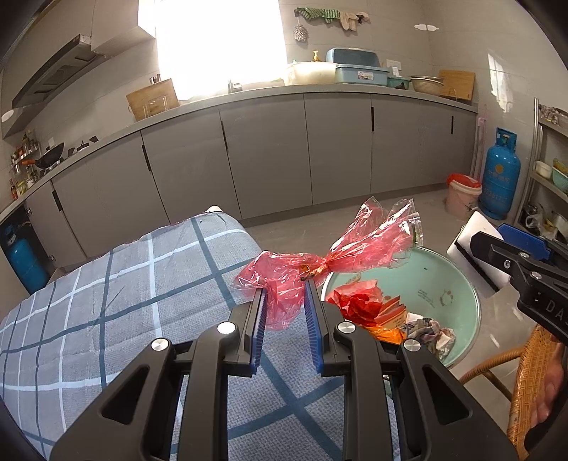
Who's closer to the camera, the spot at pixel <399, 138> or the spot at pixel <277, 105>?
spot at pixel <277, 105>
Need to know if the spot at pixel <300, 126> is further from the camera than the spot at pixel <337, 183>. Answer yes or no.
no
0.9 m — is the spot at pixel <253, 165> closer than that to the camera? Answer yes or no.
no
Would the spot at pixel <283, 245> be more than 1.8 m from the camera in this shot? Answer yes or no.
no
